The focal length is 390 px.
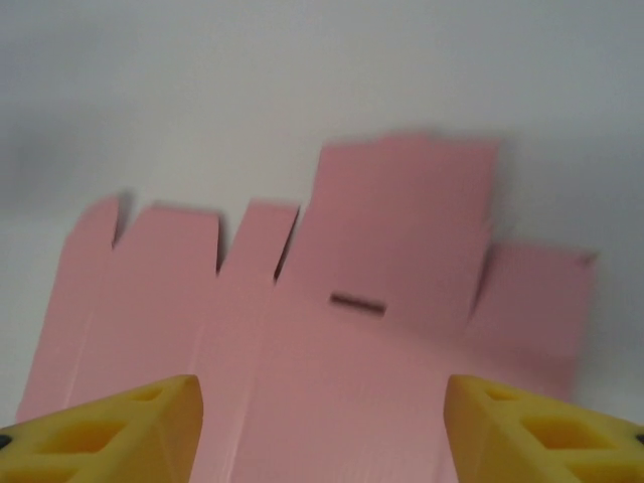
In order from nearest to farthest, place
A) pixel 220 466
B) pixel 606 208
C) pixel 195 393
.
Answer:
pixel 195 393 → pixel 606 208 → pixel 220 466

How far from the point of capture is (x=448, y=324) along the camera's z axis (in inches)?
6.72

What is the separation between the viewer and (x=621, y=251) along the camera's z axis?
0.492 feet

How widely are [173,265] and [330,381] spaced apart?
12.8 cm

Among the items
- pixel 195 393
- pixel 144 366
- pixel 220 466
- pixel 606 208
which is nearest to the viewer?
pixel 195 393

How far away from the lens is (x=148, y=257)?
261 millimetres

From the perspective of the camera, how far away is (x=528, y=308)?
0.521ft

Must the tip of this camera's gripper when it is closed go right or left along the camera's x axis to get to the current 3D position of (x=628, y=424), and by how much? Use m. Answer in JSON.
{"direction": "right", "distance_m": 0.052}

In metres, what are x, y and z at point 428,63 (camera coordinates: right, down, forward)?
(0.055, -0.093, 0.206)

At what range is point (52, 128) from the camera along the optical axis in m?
0.36

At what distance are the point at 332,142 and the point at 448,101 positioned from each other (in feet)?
0.21

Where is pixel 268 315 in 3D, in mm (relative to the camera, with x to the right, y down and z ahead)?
(-30, 40, 211)

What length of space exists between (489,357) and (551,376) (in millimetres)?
23

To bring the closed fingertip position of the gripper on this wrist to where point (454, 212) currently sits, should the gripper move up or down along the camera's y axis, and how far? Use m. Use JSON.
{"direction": "up", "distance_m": 0.049}

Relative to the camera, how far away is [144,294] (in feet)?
0.83

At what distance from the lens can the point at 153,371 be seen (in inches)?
9.23

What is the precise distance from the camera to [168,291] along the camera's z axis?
246mm

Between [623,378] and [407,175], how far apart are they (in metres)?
0.12

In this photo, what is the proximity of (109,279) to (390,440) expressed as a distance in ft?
0.70

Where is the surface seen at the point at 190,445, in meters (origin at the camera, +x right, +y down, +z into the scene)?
(-0.029, 0.045, 0.086)

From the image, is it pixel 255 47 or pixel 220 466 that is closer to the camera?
pixel 220 466

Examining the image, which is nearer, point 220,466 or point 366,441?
point 366,441

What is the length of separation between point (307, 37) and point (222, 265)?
0.15m

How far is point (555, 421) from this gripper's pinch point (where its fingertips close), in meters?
0.05

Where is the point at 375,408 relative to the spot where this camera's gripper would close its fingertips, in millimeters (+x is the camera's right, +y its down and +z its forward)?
(22, 39, 81)

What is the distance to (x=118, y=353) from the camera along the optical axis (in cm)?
25.0

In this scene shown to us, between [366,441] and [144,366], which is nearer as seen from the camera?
[366,441]
